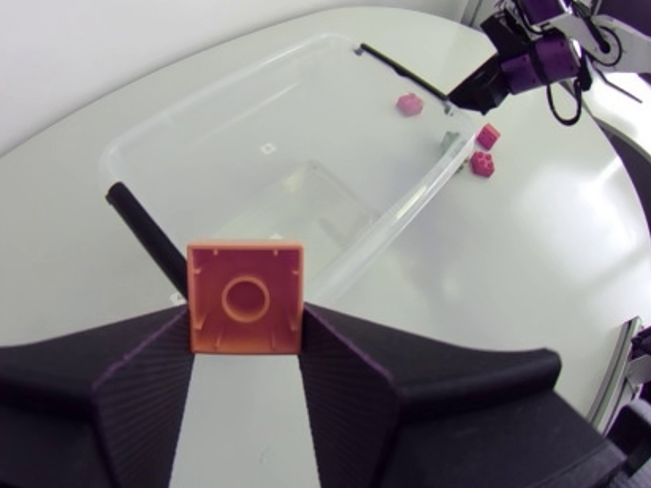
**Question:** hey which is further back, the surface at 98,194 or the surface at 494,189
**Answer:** surface at 494,189

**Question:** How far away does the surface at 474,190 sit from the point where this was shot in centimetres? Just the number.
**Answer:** 51.0

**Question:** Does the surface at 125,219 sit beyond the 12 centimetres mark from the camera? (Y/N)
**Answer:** Y

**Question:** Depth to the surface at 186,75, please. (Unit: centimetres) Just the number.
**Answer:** 52.1

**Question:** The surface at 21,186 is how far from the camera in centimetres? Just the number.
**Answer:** 37.2

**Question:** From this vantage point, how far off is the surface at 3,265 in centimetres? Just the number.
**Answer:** 31.9

